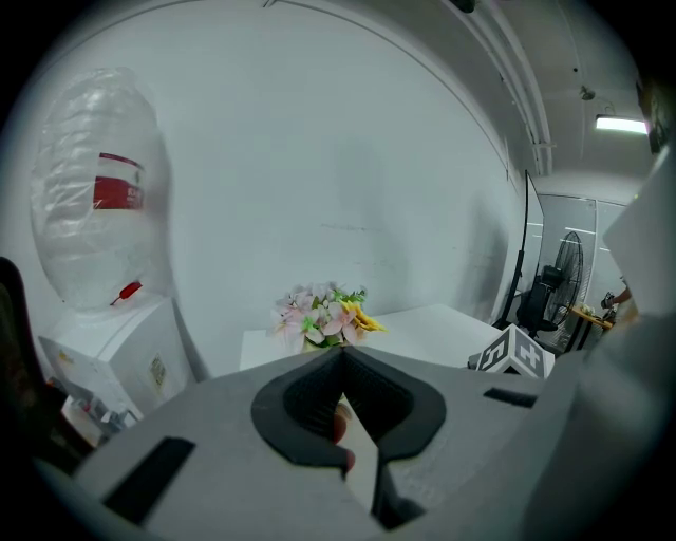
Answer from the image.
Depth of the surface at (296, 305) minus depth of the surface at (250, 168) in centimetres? -8.4
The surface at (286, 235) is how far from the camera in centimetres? 43.9
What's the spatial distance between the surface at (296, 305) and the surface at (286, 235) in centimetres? 24.6
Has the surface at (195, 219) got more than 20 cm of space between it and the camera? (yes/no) yes
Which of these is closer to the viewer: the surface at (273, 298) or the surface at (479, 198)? surface at (273, 298)
